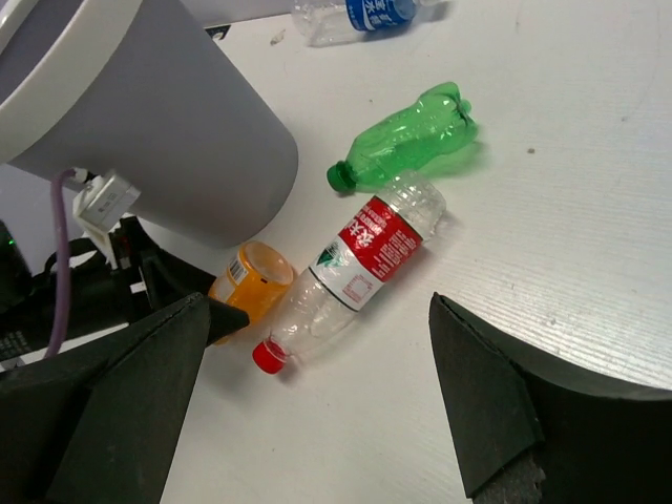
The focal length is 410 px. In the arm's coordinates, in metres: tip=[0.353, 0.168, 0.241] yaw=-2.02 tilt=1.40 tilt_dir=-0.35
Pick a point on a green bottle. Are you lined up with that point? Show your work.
Green bottle: pixel (435, 126)
Spot straight below the gripper: (470, 396)
Offset right in the image ≈ 0.016 m (as if seen from straight overhead; perspective puts the point's pixel left of the landing spot)
Offset up in the image ≈ 0.225 m
Image right, in the arm's axes = (cos(yaw), sin(yaw)) = (cos(-2.02), sin(-2.02)) = (-0.434, -0.901)
Image up, in the arm's axes = (-sin(yaw), cos(yaw)) = (0.901, -0.434)
Move = offset right × image right + offset up × image up = 0.016 × (-0.434, -0.901) + 0.225 × (0.901, -0.434) = (0.196, -0.112) m
Goal = tip + move = (0.353, 0.168) + (0.196, -0.112) = (0.549, 0.056) m
Length of the move = √(0.196² + (-0.112)²) = 0.226 m
Lined up (within 0.02 m)? 0.226 ≥ 0.02, so no
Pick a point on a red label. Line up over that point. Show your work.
Red label: pixel (379, 236)
Spot straight below the gripper: (470, 396)
Offset right in the image ≈ -0.044 m
Offset up in the image ≈ 0.126 m
Image right, in the arm's axes = (cos(yaw), sin(yaw)) = (cos(-2.02), sin(-2.02)) = (-0.434, -0.901)
Image up, in the arm's axes = (-sin(yaw), cos(yaw)) = (0.901, -0.434)
Move = offset right × image right + offset up × image up = -0.044 × (-0.434, -0.901) + 0.126 × (0.901, -0.434) = (0.133, -0.015) m
Goal = tip + move = (0.353, 0.168) + (0.133, -0.015) = (0.486, 0.153) m
Length of the move = √(0.133² + (-0.015)²) = 0.134 m
Lined up already (within 0.02 m)? 0.134 ≥ 0.02, so no
